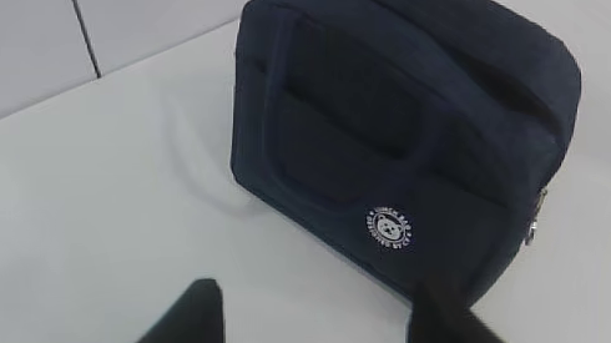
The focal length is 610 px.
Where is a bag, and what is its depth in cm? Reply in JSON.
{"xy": [405, 110], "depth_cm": 34.9}
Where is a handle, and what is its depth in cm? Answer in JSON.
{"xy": [402, 172], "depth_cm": 37.9}
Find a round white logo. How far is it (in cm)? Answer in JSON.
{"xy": [388, 226], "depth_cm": 42.0}
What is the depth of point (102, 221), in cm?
50.6
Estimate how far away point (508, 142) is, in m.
0.34
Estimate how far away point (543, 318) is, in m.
0.46
